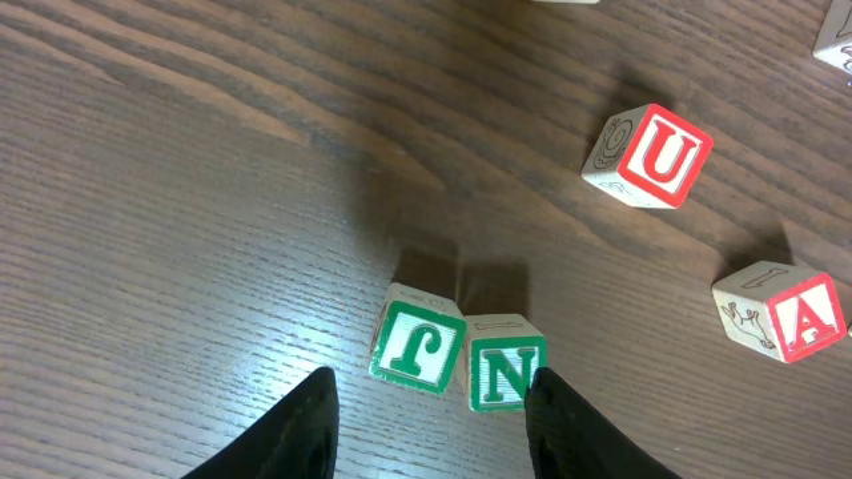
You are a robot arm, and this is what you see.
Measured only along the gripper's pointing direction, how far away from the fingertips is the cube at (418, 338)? Looking down the gripper's axis, the fingertips are behind the cube at (418, 338) by 5.5 centimetres.
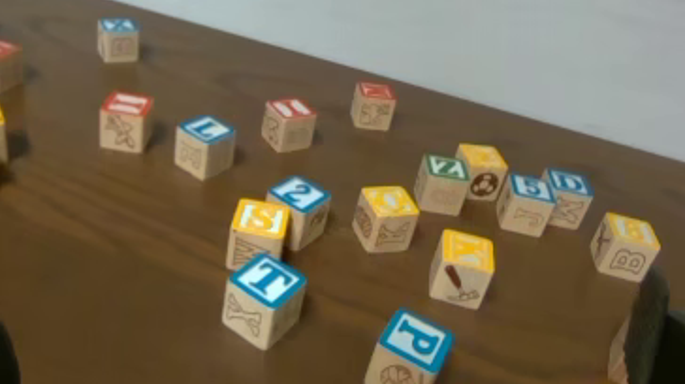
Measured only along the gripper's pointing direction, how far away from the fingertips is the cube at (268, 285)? Looking down the gripper's axis, the fingertips are behind the cube at (268, 285) by 17.5 centimetres.
